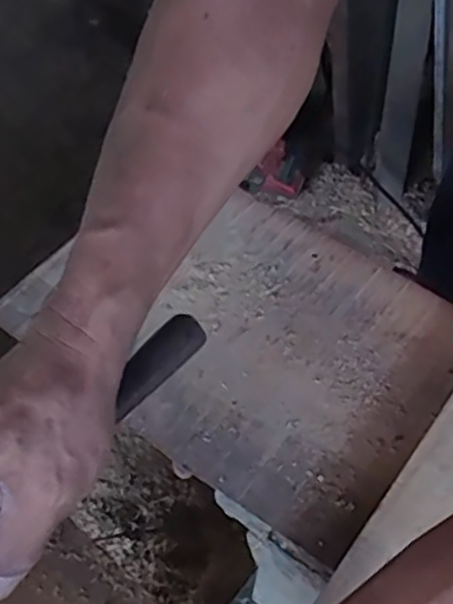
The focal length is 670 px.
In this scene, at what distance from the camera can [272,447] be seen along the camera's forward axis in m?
0.46

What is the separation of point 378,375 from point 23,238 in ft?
3.10

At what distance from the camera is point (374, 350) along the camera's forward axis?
0.51m

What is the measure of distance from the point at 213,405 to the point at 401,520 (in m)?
0.15

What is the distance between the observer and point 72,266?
0.30 meters

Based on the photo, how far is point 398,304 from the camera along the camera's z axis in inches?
21.12

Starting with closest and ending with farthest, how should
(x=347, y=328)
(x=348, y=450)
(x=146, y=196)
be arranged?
(x=146, y=196) < (x=348, y=450) < (x=347, y=328)

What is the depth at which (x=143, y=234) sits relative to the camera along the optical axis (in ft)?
1.00

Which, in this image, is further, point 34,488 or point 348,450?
point 348,450

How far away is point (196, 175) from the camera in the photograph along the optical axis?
323mm

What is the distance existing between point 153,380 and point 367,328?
0.23 meters

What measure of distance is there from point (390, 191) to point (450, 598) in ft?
3.56

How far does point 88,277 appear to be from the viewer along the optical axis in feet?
0.97

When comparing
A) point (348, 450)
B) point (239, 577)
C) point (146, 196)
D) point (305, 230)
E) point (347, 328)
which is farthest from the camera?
point (239, 577)

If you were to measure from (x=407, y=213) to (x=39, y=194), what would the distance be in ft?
2.32

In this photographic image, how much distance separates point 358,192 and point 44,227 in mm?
594

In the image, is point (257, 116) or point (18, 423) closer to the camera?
point (18, 423)

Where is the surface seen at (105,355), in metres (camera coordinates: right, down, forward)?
(-0.052, 0.023, 0.288)

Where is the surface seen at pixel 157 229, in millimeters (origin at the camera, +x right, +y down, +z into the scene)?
(-32, -33, 309)

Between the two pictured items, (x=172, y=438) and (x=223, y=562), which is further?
(x=223, y=562)

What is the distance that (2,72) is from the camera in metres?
1.63

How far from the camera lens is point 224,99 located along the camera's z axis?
328 mm

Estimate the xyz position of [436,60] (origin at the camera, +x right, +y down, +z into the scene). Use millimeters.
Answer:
(345, -396, 1137)
